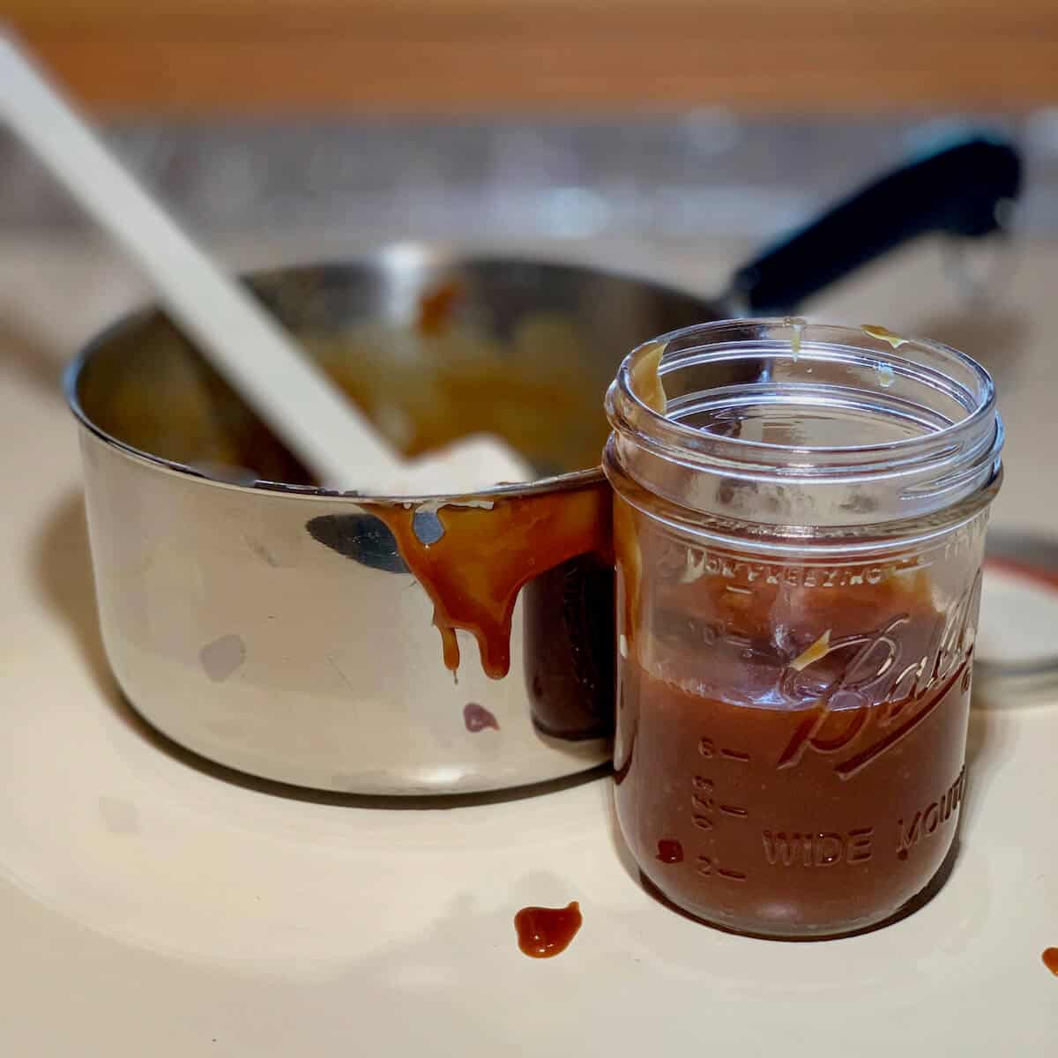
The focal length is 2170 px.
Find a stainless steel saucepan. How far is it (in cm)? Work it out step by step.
Position in the image: (333, 576)
Endpoints: (118, 679), (1007, 146)
Apparent size = sqrt((1007 - 118)**2 + (679 - 146)**2) = 1037 px
Real size ~ 24.9 cm
Distance = focal length * real size / apparent size = 2170 * 24.9 / 1037 = 52.1 cm
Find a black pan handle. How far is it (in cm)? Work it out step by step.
Position in the image: (884, 220)
Endpoints: (732, 296), (1017, 154)
Apparent size = sqrt((1017 - 732)**2 + (296 - 154)**2) = 318 px
Real size ~ 9.2 cm
Distance = focal length * real size / apparent size = 2170 * 9.2 / 318 = 62.8 cm
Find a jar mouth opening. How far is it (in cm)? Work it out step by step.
Position in the image: (806, 422)
Endpoints: (607, 409), (1000, 435)
Apparent size = sqrt((1000 - 607)**2 + (435 - 409)**2) = 394 px
Real size ~ 8.9 cm
Distance = focal length * real size / apparent size = 2170 * 8.9 / 394 = 49.0 cm
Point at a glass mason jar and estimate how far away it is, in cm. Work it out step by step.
Position in the image: (794, 615)
Endpoints: (782, 933), (808, 328)
Apparent size = sqrt((808 - 782)**2 + (933 - 328)**2) = 606 px
Real size ~ 13.2 cm
Distance = focal length * real size / apparent size = 2170 * 13.2 / 606 = 47.3 cm
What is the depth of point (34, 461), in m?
0.734
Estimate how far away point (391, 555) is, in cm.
49.3
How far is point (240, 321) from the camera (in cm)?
64.6
